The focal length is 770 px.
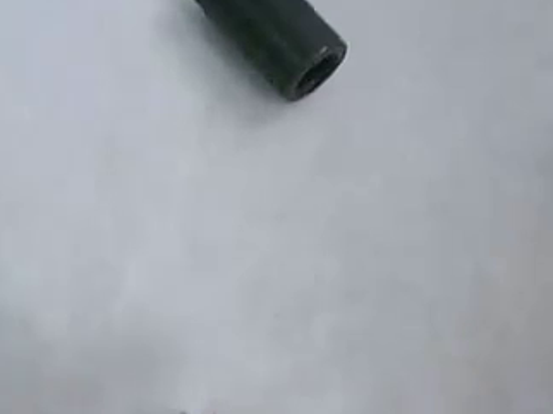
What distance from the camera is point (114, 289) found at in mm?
164

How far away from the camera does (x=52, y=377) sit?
0.16 metres

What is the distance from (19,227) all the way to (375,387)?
8.4cm

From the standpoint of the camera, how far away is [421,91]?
7.37 inches

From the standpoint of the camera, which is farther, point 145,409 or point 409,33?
point 409,33

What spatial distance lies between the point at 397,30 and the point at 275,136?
0.04 metres

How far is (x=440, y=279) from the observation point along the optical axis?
0.17 meters

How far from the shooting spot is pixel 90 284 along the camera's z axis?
16.4cm

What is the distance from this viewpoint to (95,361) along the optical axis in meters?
0.16

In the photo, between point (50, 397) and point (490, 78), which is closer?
point (50, 397)

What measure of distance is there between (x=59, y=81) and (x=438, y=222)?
9.2 cm

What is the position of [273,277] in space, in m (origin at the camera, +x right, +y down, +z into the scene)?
(-0.001, 0.015, 0.169)

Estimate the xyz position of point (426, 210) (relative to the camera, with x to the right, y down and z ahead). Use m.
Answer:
(0.034, 0.001, 0.178)

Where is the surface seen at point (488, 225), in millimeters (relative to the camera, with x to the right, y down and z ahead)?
(48, 4, 178)

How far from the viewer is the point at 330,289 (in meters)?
0.17

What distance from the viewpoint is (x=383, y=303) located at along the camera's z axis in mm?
169

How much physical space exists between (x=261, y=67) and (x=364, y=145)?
2.9cm

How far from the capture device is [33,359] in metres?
0.16

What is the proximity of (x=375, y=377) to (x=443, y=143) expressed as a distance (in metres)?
0.06

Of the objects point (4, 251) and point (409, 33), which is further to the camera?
point (409, 33)
